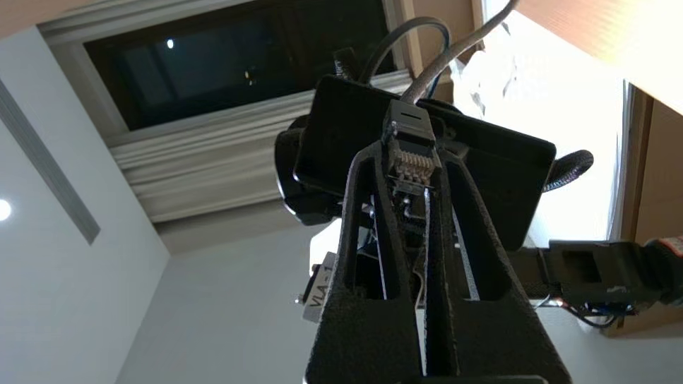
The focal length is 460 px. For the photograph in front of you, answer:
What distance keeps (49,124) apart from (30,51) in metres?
0.374

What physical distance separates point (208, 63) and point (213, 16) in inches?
11.31

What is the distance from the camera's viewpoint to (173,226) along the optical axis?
3252 millimetres

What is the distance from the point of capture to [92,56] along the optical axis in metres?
2.687

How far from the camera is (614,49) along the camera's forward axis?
2.175ft

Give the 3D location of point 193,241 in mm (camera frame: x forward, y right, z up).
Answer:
(3197, -1011, -338)

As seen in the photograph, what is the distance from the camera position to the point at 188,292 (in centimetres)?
287.8

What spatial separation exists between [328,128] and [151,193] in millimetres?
3131

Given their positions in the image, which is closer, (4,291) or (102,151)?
(4,291)

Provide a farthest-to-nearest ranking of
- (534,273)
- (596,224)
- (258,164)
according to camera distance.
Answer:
(258,164) → (596,224) → (534,273)

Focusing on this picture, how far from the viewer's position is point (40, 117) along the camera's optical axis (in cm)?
233.9

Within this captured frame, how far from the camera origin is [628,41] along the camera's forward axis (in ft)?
2.022

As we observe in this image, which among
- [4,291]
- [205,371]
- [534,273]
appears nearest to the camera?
[534,273]

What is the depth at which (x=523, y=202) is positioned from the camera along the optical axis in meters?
0.194

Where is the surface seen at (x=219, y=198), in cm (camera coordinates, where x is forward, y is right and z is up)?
(312.5, -82.3, -3.8)

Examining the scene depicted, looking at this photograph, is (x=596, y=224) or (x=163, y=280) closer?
(x=596, y=224)

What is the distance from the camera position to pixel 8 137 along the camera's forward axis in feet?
6.981

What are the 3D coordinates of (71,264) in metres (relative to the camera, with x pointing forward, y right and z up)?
(2.365, -1.349, -0.360)

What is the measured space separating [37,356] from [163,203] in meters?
1.245

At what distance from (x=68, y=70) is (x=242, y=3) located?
1067 mm

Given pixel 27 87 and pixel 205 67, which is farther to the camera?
pixel 205 67

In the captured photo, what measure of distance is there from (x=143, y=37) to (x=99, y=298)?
146.3 centimetres

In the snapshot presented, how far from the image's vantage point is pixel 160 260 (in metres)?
3.114
